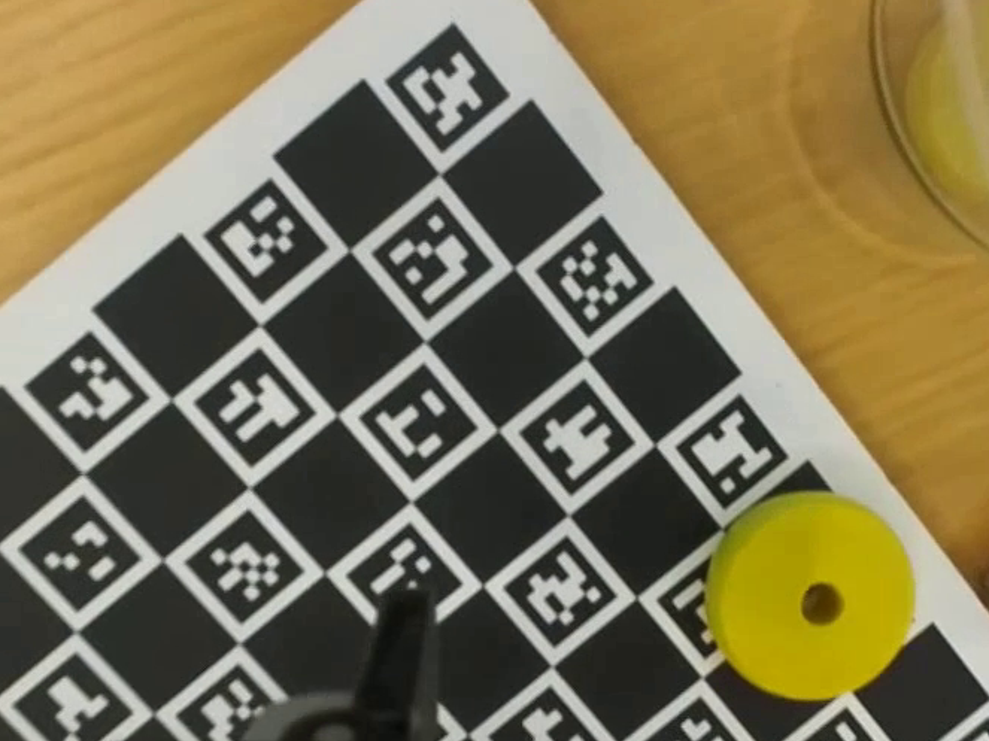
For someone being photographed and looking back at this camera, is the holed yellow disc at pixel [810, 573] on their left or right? left
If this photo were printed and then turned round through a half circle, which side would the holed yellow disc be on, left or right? left
